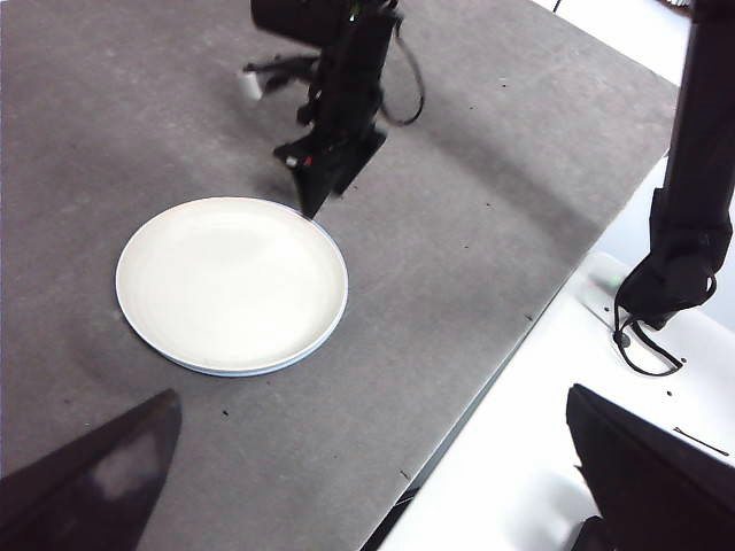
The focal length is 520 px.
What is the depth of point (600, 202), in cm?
69.1
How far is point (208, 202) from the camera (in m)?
0.54
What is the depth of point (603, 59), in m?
0.91
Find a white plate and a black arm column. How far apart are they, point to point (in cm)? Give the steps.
White plate: at (230, 281), depth ≈ 50.6 cm
Black arm column: at (689, 173), depth ≈ 47.6 cm
Difference in the image plane ≈ 43.7 cm
Depth difference = 50.6 - 47.6 = 3.0 cm
Distance = √(difference in the image plane² + depth difference²) = √(43.7² + 3.0²) = 43.8 cm
